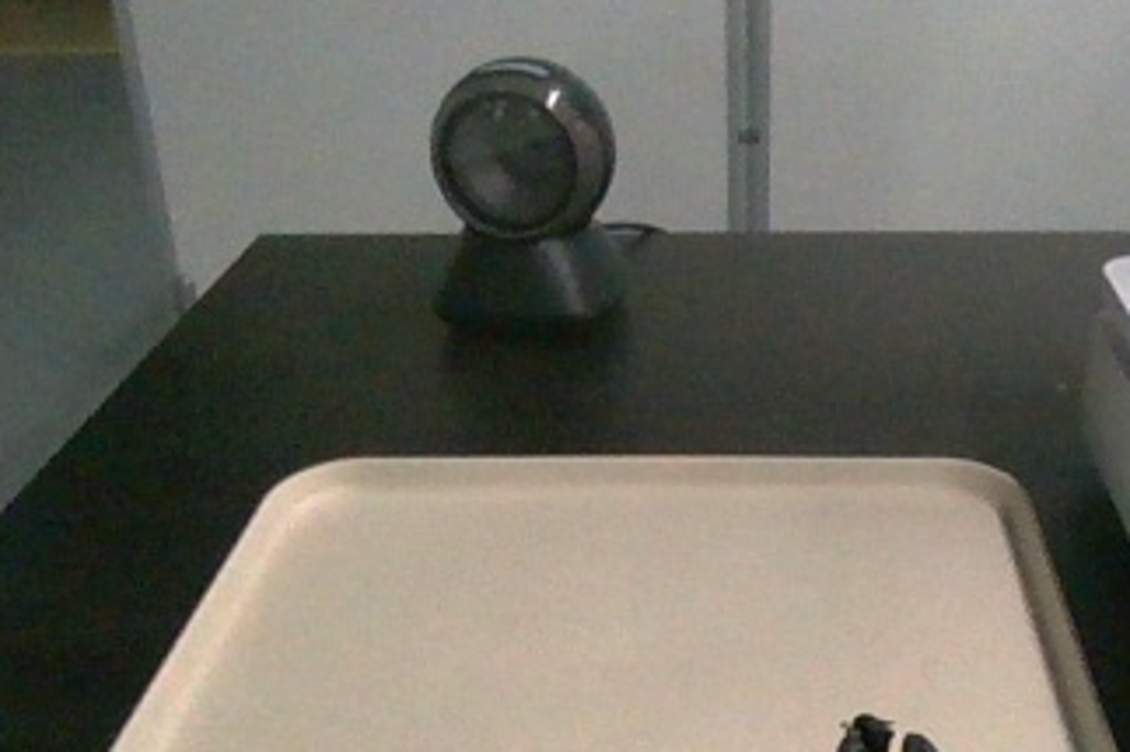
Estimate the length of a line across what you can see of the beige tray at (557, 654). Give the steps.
Physical span ≈ 30.6 cm
Opposite edges: (169, 654), (1079, 654)
Span in the image = 1079 - 169 = 910 px
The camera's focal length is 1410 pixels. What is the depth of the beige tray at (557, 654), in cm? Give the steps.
Distance from the camera = focal length * physical span / span in the image = 1410 * 30.6 / 910 = 47.4 cm
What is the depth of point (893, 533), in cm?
55.1
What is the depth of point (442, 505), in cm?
57.6
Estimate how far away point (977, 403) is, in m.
0.653
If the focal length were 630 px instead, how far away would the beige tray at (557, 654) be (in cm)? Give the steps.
Distance from the camera = focal length * physical span / span in the image = 630 * 30.6 / 910 = 21.2 cm
